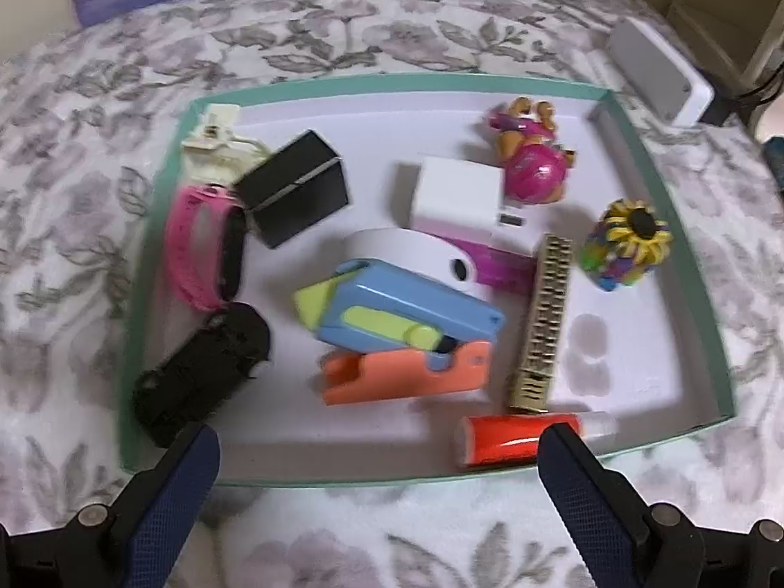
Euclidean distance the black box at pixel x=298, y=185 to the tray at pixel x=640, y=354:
20 centimeters
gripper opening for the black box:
5 centimeters
